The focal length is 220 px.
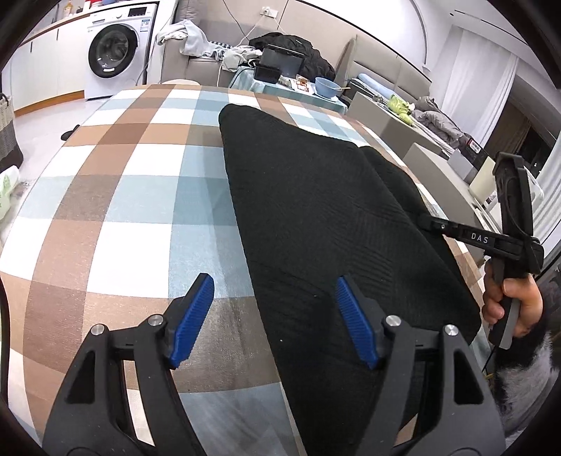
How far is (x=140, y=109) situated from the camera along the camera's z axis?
1.026 ft

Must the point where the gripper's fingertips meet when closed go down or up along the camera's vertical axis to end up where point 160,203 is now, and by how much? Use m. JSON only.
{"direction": "up", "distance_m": 0.053}

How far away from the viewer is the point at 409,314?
0.553 feet

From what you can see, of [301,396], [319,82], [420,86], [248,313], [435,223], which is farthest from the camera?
[420,86]

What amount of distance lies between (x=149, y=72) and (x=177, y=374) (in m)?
2.23

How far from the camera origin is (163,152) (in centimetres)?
24.3

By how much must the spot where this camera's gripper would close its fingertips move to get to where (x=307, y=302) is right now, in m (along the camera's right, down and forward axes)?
(0.023, 0.020, 0.007)

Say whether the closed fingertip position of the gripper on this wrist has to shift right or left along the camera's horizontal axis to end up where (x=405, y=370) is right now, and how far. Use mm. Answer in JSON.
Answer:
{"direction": "right", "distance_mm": 41}

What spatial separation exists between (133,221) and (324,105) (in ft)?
4.46

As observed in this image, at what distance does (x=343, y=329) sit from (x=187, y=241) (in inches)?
5.54

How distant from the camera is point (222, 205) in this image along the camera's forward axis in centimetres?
21.2

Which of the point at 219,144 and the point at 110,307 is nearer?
the point at 110,307

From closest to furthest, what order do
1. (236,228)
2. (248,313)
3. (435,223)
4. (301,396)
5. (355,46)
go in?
(301,396) → (248,313) → (236,228) → (435,223) → (355,46)

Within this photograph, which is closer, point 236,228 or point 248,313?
point 248,313

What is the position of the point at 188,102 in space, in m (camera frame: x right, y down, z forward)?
(-0.174, -0.242, 0.369)

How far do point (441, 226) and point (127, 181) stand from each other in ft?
1.32

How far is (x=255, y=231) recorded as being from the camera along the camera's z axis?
0.549ft

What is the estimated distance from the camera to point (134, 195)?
0.607 ft

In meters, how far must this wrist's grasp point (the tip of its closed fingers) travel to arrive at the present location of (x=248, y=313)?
0.04

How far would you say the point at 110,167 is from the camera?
0.652ft

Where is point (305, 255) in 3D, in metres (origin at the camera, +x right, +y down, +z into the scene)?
(0.024, 0.026, 0.163)

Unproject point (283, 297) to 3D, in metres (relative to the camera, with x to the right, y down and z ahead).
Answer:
(0.007, 0.050, 0.138)

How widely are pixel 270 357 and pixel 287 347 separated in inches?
0.90

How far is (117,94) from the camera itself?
13.73 inches

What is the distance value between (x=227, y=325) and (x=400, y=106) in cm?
126.5

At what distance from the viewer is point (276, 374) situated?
0.401 ft
